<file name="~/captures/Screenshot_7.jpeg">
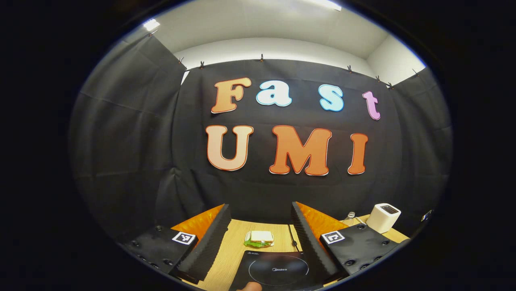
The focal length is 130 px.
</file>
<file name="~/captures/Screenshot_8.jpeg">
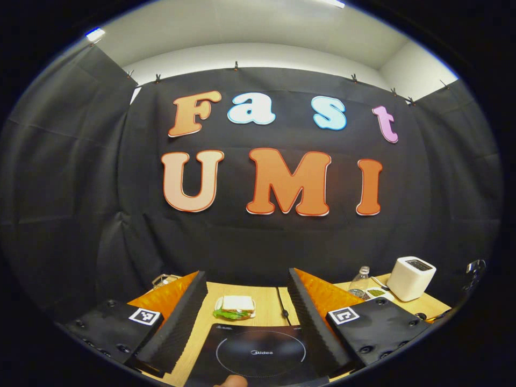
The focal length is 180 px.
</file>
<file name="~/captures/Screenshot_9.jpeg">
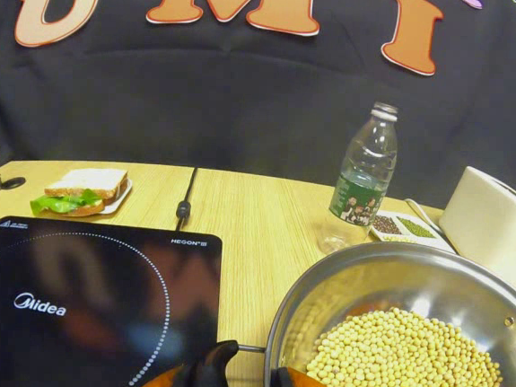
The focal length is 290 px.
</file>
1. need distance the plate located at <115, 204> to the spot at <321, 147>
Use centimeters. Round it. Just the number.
41
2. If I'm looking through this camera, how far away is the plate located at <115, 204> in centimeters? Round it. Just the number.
40
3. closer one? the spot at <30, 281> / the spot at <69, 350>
spot at <69, 350>
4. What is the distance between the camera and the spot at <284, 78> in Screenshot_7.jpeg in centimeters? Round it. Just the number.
81
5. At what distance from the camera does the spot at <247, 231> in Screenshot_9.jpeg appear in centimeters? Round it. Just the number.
39
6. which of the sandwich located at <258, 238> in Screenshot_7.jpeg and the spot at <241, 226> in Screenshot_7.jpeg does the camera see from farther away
spot at <241, 226> in Screenshot_7.jpeg
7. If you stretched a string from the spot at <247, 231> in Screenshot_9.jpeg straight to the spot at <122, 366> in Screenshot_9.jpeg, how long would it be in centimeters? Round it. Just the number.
27
